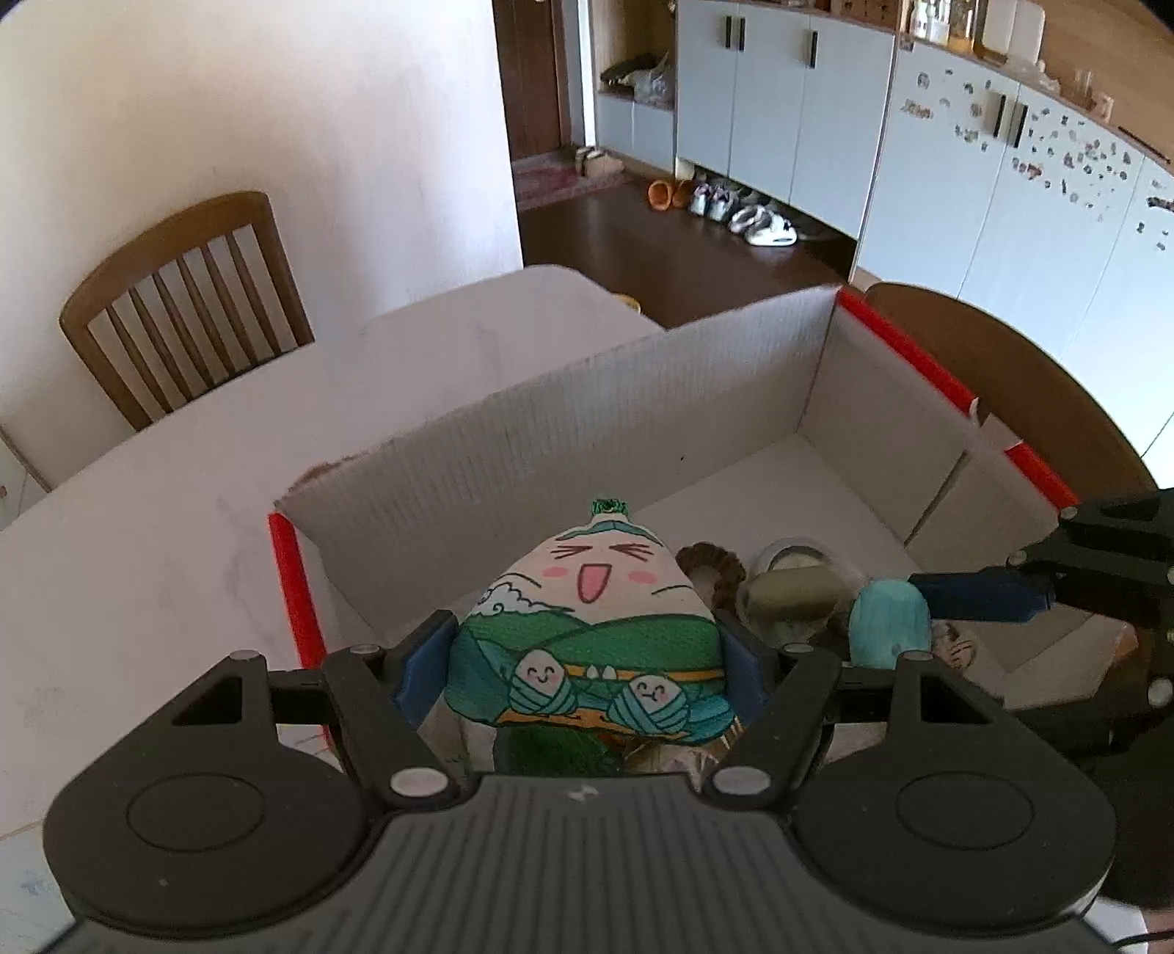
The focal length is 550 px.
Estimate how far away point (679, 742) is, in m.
0.127
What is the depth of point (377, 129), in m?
0.856
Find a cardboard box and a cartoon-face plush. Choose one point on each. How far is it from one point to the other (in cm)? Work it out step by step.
Cardboard box: at (789, 415), depth: about 31.4 cm
Cartoon-face plush: at (596, 634), depth: about 12.8 cm
Offset in the image plane: about 14.5 cm
Depth offset = 31.4 - 12.8 = 18.6 cm
Total distance = sqrt(offset in the image plane^2 + depth offset^2) = sqrt(14.5^2 + 18.6^2) = 23.6 cm
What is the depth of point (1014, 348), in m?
0.362
